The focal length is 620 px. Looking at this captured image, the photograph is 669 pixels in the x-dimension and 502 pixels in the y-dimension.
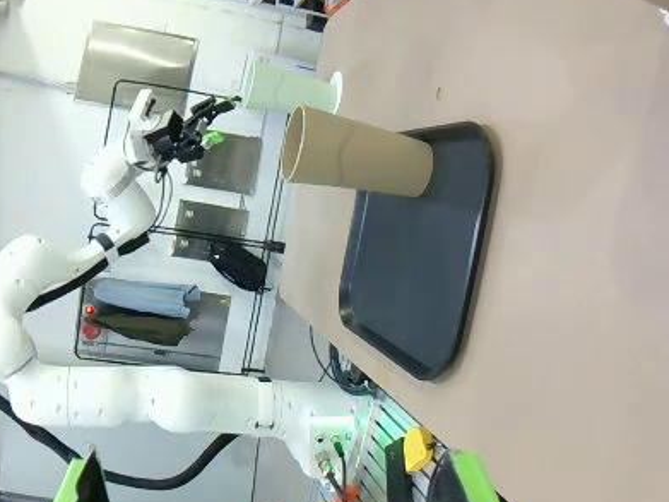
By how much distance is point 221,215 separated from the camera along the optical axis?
4396 mm

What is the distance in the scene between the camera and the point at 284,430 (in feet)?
3.56

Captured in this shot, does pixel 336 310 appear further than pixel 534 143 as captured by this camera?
Yes

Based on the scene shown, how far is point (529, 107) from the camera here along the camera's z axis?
533mm

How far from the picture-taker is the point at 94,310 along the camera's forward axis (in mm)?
4009

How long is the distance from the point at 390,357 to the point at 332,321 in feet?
0.82

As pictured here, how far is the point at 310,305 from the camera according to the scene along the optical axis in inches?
41.60

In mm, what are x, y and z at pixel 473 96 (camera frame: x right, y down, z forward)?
(147, -162, 631)

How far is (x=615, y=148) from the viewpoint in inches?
16.58

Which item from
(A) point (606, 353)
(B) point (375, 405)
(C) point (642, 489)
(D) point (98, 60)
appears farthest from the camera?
(D) point (98, 60)

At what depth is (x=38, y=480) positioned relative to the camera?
4056 millimetres

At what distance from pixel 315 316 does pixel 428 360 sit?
16.23 inches

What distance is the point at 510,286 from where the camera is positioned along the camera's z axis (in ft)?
1.71

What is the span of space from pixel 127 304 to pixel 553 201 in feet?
12.92

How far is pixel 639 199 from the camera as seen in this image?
0.39 m

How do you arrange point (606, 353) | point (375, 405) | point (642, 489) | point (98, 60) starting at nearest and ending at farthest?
point (642, 489), point (606, 353), point (375, 405), point (98, 60)

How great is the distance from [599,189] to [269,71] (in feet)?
2.41

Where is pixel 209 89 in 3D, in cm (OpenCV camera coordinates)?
(-87.3, -116.0, 428.8)

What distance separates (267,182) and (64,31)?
186.8 cm

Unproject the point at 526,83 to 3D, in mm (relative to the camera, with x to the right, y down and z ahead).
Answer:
(178, -155, 543)

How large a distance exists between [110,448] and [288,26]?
11.120ft

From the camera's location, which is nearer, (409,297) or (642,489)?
(642,489)

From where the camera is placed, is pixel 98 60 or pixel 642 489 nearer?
pixel 642 489
